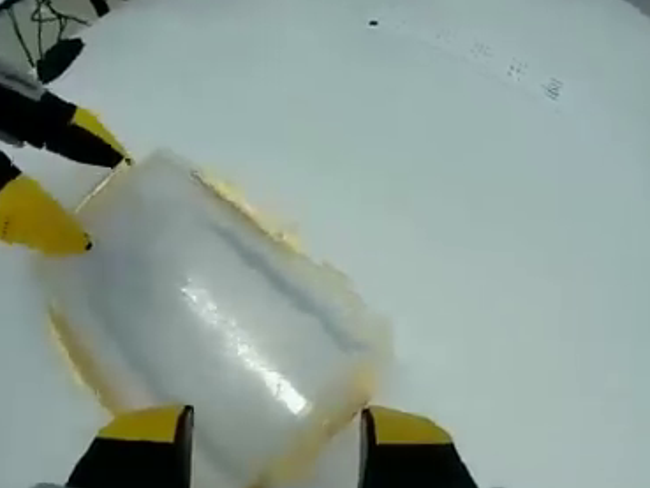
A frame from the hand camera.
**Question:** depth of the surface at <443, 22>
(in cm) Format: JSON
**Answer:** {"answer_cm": 37.0}

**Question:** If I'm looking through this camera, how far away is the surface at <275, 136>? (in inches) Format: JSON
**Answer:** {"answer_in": 11.5}

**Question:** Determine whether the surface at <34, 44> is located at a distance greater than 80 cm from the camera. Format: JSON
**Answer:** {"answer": true}

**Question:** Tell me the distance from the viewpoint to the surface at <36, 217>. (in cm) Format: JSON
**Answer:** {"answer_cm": 12.3}

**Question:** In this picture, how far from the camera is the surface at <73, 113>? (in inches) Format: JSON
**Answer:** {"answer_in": 6.6}

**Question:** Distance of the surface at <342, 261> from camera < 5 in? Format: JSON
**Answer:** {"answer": false}

